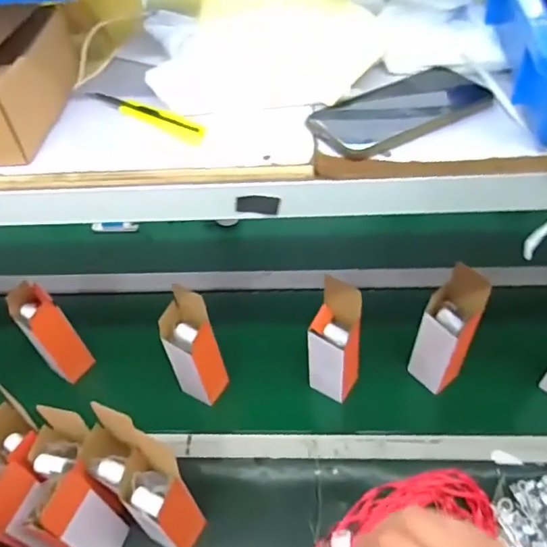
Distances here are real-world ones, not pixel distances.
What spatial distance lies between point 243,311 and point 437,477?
479 mm

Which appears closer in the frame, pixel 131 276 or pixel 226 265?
pixel 131 276

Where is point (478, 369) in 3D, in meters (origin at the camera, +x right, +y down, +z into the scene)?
(0.379, 0.176, 0.956)

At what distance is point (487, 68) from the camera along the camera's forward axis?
48.8cm

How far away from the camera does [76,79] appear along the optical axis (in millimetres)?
539

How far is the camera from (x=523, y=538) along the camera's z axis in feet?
2.306

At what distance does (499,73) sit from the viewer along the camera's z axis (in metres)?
0.480

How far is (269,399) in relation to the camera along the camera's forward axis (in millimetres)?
1085

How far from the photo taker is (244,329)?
1.073 meters

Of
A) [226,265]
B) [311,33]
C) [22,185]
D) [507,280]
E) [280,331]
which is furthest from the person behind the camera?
[226,265]

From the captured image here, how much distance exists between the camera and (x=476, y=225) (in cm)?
94.0

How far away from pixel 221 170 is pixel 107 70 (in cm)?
23.7

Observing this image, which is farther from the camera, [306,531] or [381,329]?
[381,329]

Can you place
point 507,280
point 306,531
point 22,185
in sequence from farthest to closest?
point 507,280, point 306,531, point 22,185

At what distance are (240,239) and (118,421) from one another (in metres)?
0.624

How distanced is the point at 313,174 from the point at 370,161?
48 millimetres

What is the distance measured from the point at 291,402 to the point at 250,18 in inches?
30.30

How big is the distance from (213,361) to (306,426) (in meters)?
0.336

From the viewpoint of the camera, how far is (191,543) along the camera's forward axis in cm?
74.7

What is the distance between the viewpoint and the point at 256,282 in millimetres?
1073

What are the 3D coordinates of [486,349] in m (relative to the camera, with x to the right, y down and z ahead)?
(0.388, 0.138, 0.942)

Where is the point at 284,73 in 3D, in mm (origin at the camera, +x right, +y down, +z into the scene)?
(11, -191, 494)

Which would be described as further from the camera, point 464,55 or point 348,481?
point 348,481
